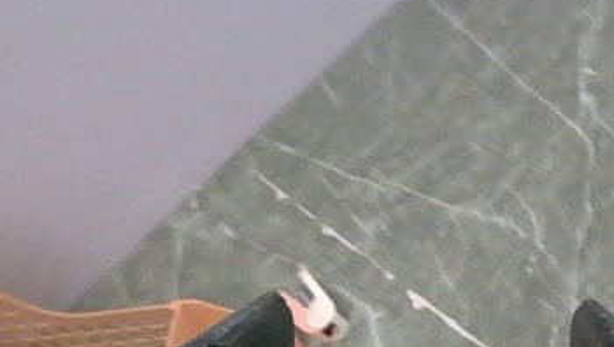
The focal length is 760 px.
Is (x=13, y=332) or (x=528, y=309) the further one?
(x=13, y=332)

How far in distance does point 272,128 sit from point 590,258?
1.193ft

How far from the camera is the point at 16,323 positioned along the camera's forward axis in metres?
0.639

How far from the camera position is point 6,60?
2.147 ft

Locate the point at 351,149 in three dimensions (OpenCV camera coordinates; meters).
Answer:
(0.045, -0.022, 0.724)

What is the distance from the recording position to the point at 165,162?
765mm

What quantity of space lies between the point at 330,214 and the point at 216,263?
114mm

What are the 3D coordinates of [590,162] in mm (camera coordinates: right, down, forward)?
(233, -10, 596)

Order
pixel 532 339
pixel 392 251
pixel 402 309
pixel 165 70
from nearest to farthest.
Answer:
pixel 532 339
pixel 402 309
pixel 392 251
pixel 165 70

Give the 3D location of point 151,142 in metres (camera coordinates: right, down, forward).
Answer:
(-0.139, -0.027, 0.750)

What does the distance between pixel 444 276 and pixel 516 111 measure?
0.173 meters

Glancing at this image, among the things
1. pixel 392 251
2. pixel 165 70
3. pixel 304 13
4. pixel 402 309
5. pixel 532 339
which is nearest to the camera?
pixel 532 339

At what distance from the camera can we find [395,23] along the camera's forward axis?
80.9cm

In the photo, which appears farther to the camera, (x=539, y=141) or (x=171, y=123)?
(x=171, y=123)

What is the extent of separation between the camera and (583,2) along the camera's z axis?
70.8 centimetres

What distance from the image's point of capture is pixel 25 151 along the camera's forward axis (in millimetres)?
691

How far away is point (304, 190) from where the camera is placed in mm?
720

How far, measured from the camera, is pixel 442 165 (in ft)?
2.179

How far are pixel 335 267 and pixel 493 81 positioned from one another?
0.229m

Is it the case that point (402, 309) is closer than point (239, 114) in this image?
Yes

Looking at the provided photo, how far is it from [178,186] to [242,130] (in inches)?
3.33

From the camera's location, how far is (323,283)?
64.5cm

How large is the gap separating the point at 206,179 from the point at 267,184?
7.5 centimetres
